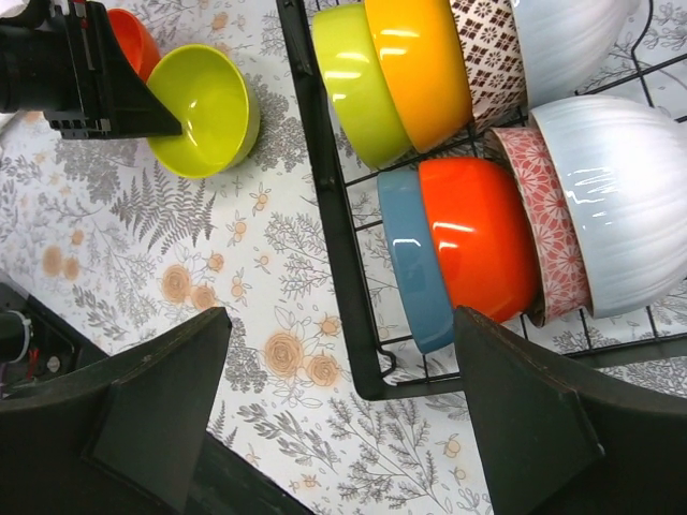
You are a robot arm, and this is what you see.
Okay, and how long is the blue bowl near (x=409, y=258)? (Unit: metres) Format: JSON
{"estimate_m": 0.104}
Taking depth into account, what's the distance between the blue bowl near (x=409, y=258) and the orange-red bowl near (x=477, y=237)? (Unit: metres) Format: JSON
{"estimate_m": 0.034}
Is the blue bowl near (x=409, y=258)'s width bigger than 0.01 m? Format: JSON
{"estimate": true}
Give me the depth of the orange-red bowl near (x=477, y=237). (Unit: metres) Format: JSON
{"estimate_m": 0.206}
